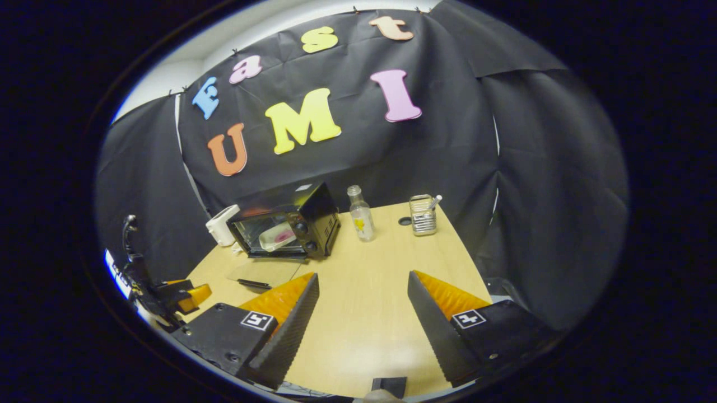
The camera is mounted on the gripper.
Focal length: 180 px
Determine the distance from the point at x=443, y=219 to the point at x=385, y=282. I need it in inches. 12.2 in
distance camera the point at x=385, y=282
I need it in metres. 0.376 m
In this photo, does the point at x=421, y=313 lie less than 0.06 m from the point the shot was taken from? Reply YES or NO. NO
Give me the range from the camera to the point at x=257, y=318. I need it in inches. 2.5 in
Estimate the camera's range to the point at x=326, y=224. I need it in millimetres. 556 mm
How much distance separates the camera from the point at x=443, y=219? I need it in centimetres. 53.8 cm
